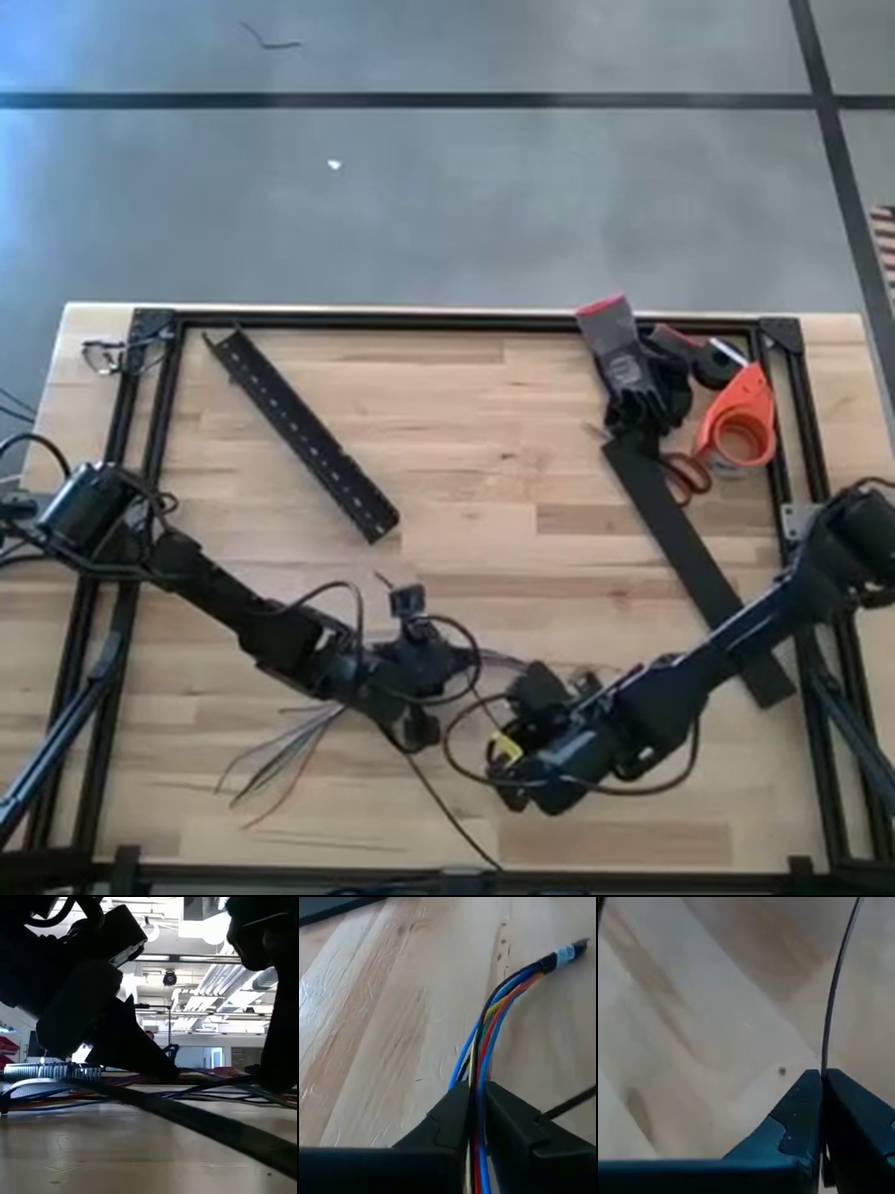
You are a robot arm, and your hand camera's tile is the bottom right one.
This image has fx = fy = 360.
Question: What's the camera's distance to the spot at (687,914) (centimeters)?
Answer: ~16 centimeters

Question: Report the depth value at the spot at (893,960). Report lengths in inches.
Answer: ~5 inches

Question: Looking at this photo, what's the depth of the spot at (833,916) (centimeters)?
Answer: ~13 centimeters

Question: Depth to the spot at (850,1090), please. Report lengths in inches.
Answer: ~3 inches

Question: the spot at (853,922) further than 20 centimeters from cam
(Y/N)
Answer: N

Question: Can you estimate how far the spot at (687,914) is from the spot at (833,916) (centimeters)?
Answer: ~7 centimeters

